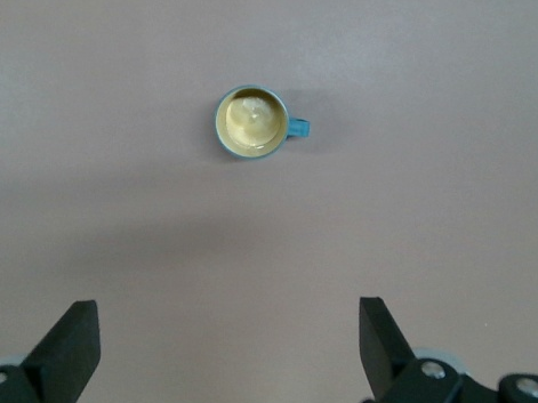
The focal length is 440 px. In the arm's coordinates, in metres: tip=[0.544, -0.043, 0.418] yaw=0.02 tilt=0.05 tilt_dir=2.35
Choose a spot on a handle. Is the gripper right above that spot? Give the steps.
Handle: pixel (297, 126)
Spot straight below the gripper: (259, 165)
Error right in the picture ≈ 0.050 m
Error up in the picture ≈ 0.052 m
Picture right, in the arm's axes = (cos(yaw), sin(yaw)) = (cos(0.02), sin(0.02)) = (1.000, 0.020)
Picture up, in the arm's axes = (-sin(yaw), cos(yaw)) = (-0.020, 1.000)
Move = error right × picture right + error up × picture up = 0.050 × (1.000, 0.020) + 0.052 × (-0.020, 1.000) = (0.049, 0.053) m
Goal = tip + move = (0.544, -0.043) + (0.049, 0.053) = (0.593, 0.010) m
Distance to move = √(0.049² + 0.053²) = 0.072 m
Lined up (within 0.02 m)? 0.072 ≥ 0.02, so no
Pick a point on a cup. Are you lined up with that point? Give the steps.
Cup: pixel (254, 123)
Spot straight below the gripper: (259, 165)
Error right in the picture ≈ -0.005 m
Error up in the picture ≈ 0.055 m
Picture right, in the arm's axes = (cos(yaw), sin(yaw)) = (cos(0.02), sin(0.02)) = (1.000, 0.020)
Picture up, in the arm's axes = (-sin(yaw), cos(yaw)) = (-0.020, 1.000)
Move = error right × picture right + error up × picture up = -0.005 × (1.000, 0.020) + 0.055 × (-0.020, 1.000) = (-0.006, 0.055) m
Goal = tip + move = (0.544, -0.043) + (-0.006, 0.055) = (0.538, 0.012) m
Distance to move = √((-0.006)² + 0.055²) = 0.055 m
Lined up (within 0.02 m)? 0.055 ≥ 0.02, so no
